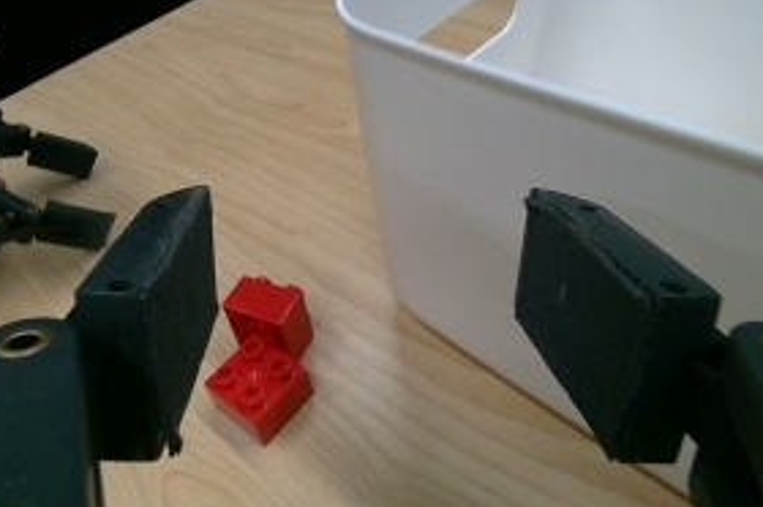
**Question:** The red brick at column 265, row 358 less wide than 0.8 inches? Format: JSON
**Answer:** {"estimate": false}

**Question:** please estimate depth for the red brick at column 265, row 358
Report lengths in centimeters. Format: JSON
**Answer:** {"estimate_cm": 24.9}

